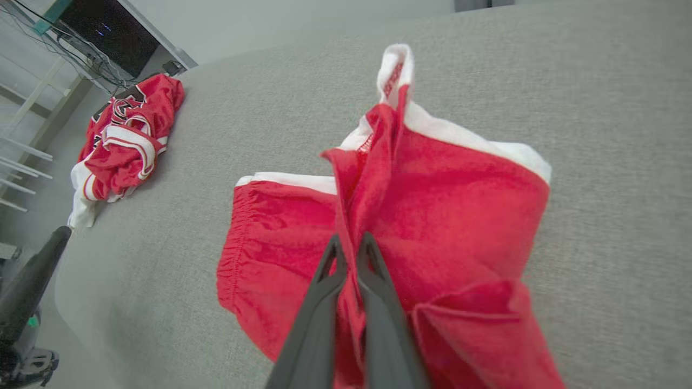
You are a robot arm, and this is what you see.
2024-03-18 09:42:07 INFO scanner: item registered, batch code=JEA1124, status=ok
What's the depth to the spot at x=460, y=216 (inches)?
Around 5.4in.
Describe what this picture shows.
A dark gripper pinches a red garment with white trim on a grey surface, while another red and white garment lies crumpled near the surface's edge.
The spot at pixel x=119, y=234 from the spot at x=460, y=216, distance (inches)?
Around 16.3in.
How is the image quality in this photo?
Brightly lit, slightly soft and grainy
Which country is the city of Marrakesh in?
Morocco
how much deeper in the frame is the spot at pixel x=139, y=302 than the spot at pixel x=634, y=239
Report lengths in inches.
Around 5.7in.
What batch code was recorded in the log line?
The batch code recorded was JEA1124.
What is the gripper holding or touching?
It is pinching a piece of red fabric with white trim.
